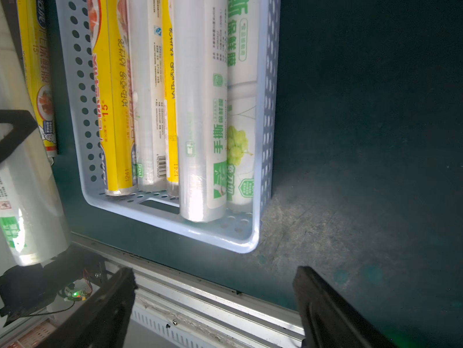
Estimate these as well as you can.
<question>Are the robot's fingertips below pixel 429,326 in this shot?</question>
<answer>No.</answer>
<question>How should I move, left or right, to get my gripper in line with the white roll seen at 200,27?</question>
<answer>Left.</answer>
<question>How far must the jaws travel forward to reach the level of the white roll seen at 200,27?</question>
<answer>12.0 centimetres.</answer>
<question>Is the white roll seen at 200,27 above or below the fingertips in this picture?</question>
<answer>Above.</answer>
